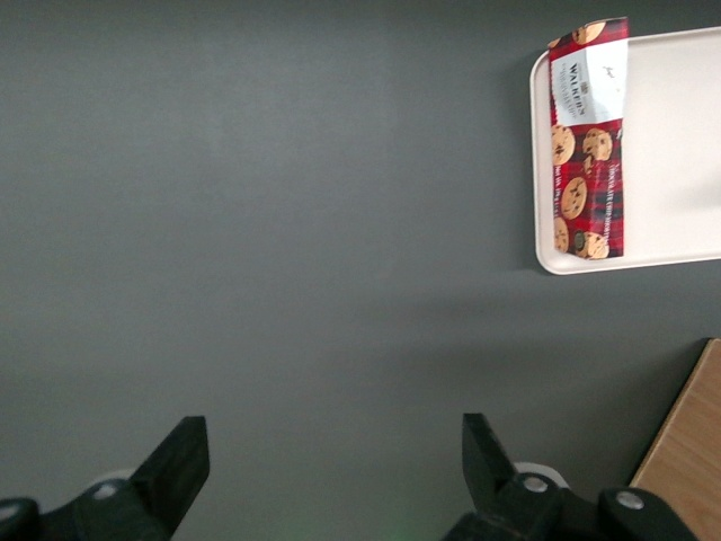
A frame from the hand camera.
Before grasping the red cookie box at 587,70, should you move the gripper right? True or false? true
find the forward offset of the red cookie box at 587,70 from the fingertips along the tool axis 0.297 metres
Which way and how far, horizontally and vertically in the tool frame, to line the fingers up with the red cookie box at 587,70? right: 0.232 metres / up: 0.207 metres
